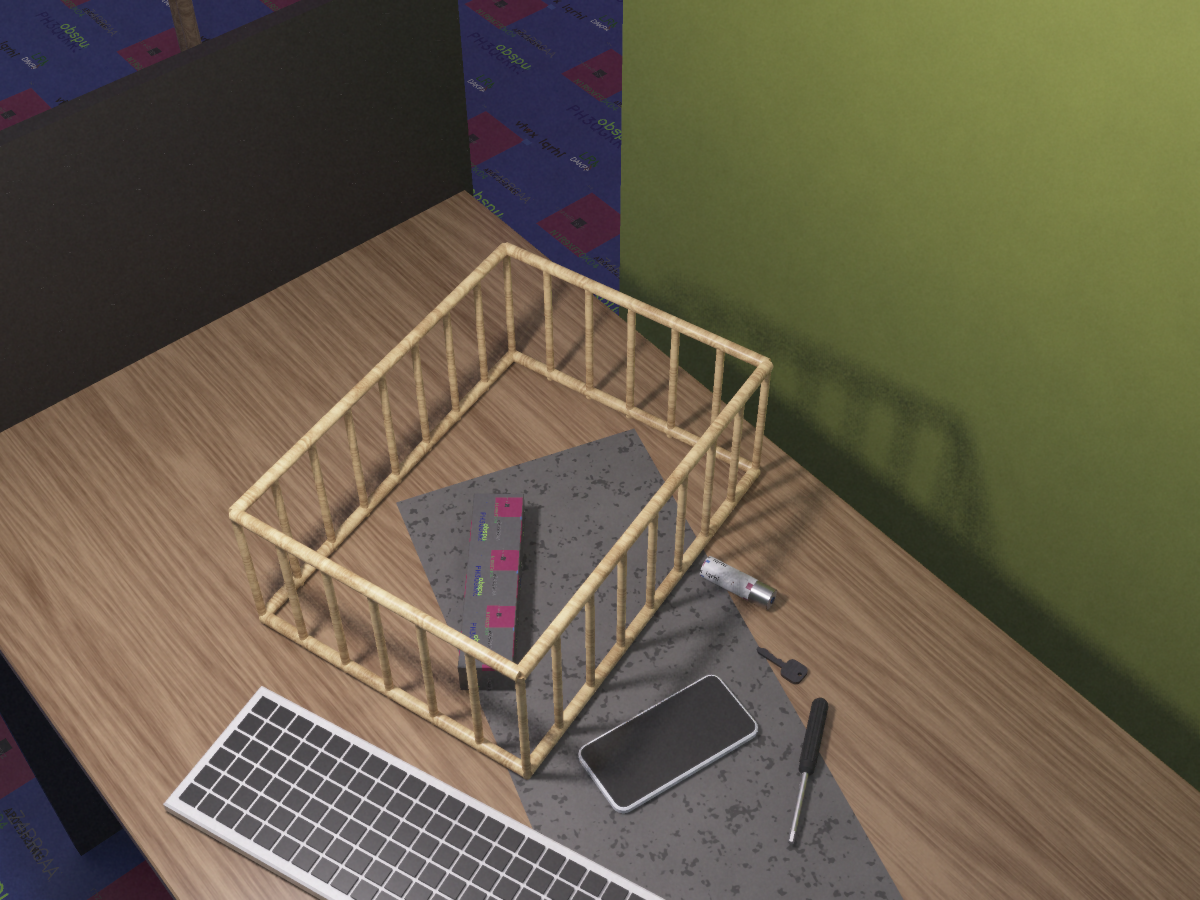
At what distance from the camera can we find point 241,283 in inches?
64.48

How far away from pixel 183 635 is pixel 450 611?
239 millimetres

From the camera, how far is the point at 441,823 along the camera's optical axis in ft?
4.078

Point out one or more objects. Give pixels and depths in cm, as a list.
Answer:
- screwdriver [809,755]: 128.7 cm
- phone [667,743]: 130.0 cm

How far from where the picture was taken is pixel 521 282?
1683 mm

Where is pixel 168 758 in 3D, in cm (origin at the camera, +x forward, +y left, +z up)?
(130.1, 36.4, -26.0)

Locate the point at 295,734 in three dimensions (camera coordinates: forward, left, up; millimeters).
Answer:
(1298, 256, -239)

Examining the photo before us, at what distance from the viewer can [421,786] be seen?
1264 millimetres

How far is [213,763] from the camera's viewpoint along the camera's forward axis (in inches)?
50.33

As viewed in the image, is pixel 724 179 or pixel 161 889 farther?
pixel 161 889

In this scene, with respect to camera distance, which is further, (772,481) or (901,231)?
(901,231)

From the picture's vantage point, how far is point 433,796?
1.259 m

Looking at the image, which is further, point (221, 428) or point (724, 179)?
point (724, 179)

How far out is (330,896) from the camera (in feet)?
3.955

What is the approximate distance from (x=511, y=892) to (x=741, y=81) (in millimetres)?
931

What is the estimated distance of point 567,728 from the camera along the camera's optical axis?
4.306 ft

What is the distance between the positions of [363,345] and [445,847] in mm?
591

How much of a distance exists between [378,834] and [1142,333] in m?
0.819
